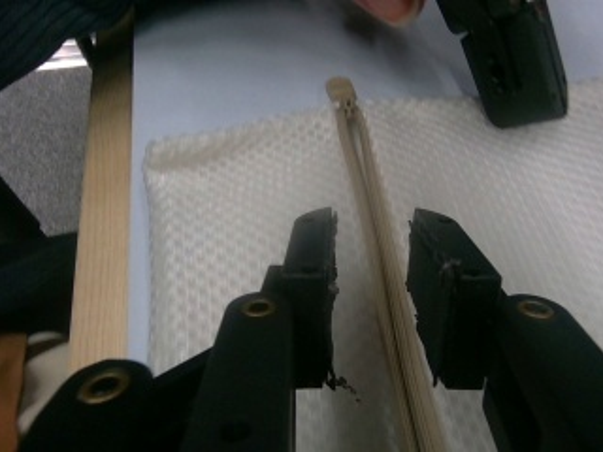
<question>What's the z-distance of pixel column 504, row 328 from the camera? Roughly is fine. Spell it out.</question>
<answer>Six centimetres.</answer>
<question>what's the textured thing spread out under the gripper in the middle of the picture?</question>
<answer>it's a piece of off-white fabric with a bumpy, waffle-like texture.</answer>
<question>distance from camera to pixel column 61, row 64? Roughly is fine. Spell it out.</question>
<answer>One hundred two centimetres.</answer>
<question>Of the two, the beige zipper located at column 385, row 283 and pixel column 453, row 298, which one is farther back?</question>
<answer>The beige zipper located at column 385, row 283.</answer>
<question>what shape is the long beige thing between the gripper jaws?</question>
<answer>long, thin and straight</answer>
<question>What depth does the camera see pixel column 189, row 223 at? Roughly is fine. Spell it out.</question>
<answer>Fourteen centimetres.</answer>
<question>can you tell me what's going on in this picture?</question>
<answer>a black robot gripper is held open over a table with pale textured cloth and a beige strip on it, with part of another black device and a fingertip near the top and a person's dark clothing at the left.</answer>
